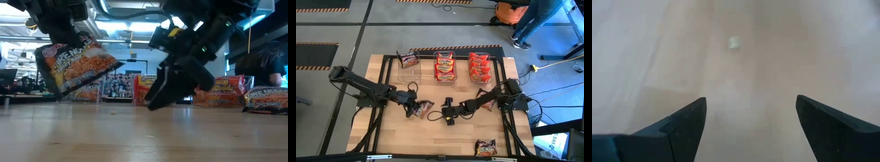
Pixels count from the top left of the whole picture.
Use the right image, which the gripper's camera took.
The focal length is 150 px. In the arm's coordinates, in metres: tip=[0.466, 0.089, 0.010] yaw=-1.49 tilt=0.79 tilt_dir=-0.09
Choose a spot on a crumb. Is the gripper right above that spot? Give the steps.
Crumb: pixel (734, 42)
Going straight down, the gripper lands at: (747, 109)
Offset right in the picture ~ -0.011 m
Offset up in the picture ~ 0.063 m
Picture right, in the arm's axes = (cos(yaw), sin(yaw)) = (cos(-1.49), sin(-1.49)) = (0.081, -0.997)
Picture up, in the arm's axes = (-sin(yaw), cos(yaw)) = (0.997, 0.081)
Move = offset right * picture right + offset up * picture up = -0.011 * (0.081, -0.997) + 0.063 * (0.997, 0.081) = (0.062, 0.016) m
Goal = tip + move = (0.466, 0.089) + (0.062, 0.016) = (0.528, 0.105) m
Distance to move = sqrt(0.062**2 + 0.016**2) = 0.064 m
Lined up (within 0.02 m)? 0.064 >= 0.02, so no
